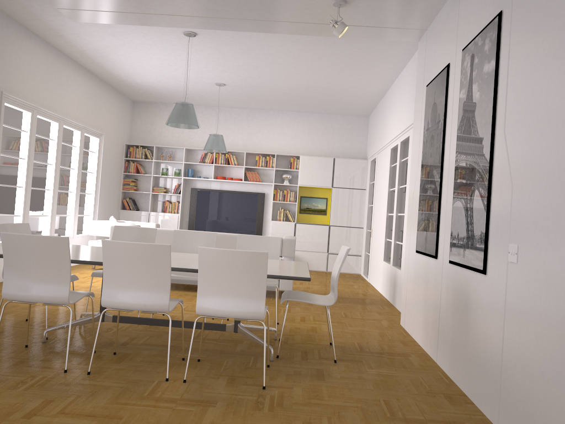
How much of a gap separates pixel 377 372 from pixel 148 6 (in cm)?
436

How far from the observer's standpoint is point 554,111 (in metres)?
2.51

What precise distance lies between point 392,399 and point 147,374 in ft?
5.52

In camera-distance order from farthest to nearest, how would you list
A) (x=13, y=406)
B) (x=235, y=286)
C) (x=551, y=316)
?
(x=235, y=286)
(x=13, y=406)
(x=551, y=316)

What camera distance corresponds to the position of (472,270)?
3.49m

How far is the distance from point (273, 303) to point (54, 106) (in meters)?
4.62

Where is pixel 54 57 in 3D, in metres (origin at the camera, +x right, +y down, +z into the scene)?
(-3.52, -2.22, 7.55)

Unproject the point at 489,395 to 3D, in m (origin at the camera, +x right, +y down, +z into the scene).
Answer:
(1.30, 1.21, 3.07)

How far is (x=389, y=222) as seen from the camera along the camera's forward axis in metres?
7.91

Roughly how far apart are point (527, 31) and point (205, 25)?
12.6 feet

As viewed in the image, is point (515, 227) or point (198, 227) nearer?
point (515, 227)

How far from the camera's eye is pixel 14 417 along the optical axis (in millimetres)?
2610

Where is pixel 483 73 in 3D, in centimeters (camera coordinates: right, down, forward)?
(145, -92, 353)

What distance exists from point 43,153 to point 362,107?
6083mm

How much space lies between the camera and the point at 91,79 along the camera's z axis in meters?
8.92

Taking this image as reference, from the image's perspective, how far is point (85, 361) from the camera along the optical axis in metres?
3.60

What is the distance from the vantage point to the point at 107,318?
431cm

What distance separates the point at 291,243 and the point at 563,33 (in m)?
4.73

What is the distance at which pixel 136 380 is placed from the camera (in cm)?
328

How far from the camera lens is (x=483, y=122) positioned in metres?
3.45

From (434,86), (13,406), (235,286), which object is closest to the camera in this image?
(13,406)

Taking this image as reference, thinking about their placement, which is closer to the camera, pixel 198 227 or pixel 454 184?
pixel 454 184

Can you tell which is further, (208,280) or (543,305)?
(208,280)
